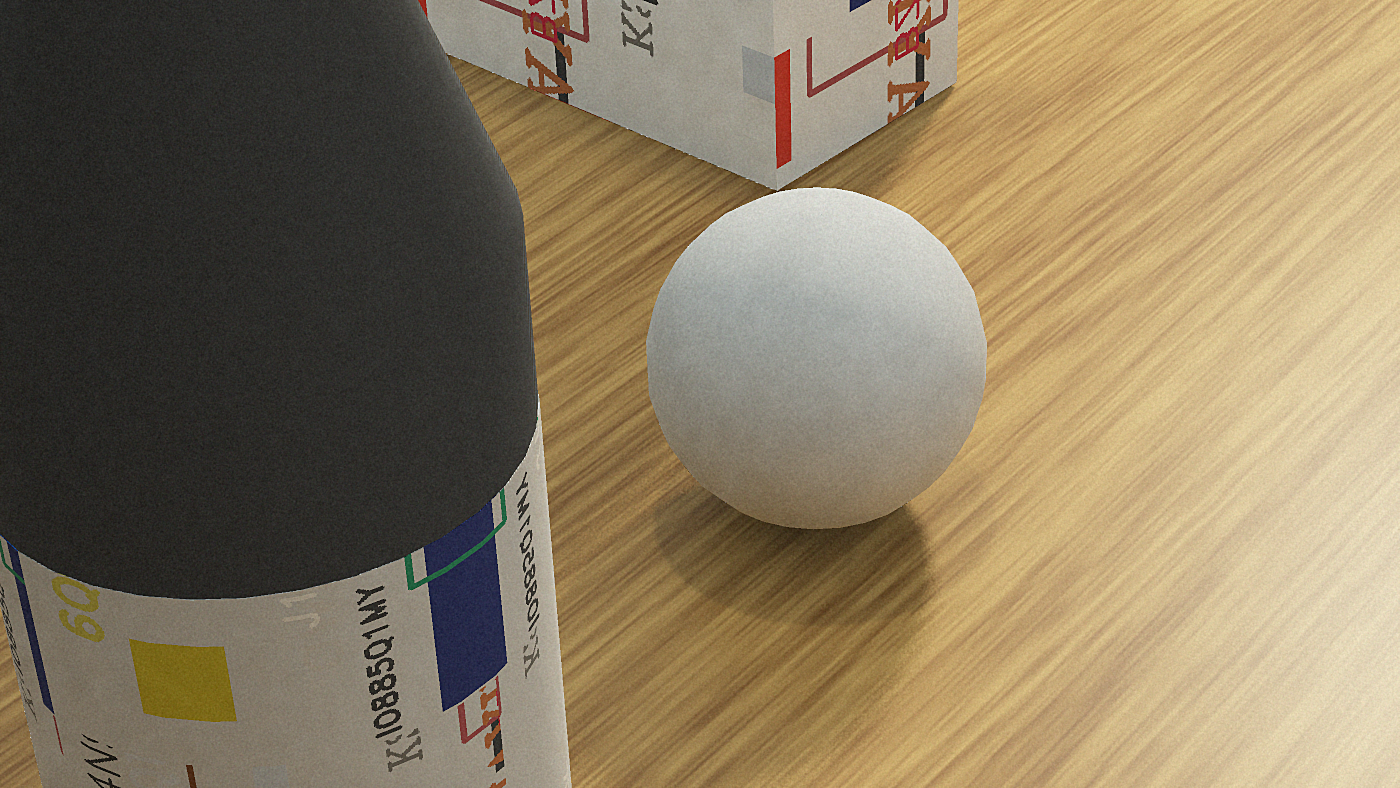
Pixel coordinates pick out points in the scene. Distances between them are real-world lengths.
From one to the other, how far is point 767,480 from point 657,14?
15.2cm

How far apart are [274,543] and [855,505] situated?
187 mm

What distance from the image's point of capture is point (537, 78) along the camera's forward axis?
0.586 m

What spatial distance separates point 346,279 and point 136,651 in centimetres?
4.6

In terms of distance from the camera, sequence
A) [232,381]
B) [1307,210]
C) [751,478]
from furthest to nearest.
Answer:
[1307,210] → [751,478] → [232,381]

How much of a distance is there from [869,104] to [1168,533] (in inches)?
5.74

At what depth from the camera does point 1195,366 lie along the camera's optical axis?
0.492 metres

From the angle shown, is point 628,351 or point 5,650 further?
point 628,351

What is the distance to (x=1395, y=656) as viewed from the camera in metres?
0.424

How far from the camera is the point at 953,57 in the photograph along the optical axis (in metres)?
0.580

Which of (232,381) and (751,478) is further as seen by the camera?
(751,478)

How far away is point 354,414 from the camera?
0.254 metres

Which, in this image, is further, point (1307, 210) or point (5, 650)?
point (1307, 210)

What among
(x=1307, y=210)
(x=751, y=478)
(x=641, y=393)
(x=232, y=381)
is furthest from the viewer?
(x=1307, y=210)

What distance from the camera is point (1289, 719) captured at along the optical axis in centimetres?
41.2

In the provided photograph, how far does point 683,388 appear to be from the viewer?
16.95 inches

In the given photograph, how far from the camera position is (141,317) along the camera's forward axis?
0.246 m

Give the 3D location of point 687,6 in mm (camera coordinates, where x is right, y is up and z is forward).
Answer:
(-3, 78, 542)

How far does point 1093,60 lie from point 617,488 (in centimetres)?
18.4

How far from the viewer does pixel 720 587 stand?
44.4cm

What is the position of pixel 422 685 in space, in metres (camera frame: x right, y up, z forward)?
(-0.028, -0.030, 0.275)

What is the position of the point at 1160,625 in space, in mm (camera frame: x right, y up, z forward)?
(74, -37, 432)

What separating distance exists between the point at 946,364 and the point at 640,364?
3.46 inches
